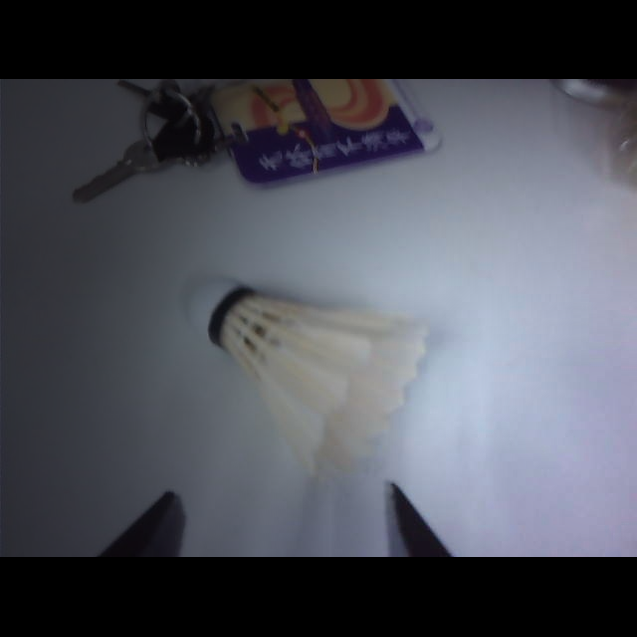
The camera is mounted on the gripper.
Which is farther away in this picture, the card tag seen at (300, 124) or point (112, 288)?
The card tag seen at (300, 124).
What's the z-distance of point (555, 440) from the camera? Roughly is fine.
Approx. 18cm.
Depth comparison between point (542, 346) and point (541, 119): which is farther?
Point (541, 119).
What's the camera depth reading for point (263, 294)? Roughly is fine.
Approx. 19cm.
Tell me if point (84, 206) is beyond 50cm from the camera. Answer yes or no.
No.
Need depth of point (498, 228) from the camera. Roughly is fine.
Approx. 22cm.
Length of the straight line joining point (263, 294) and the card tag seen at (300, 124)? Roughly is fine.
Approx. 10cm.
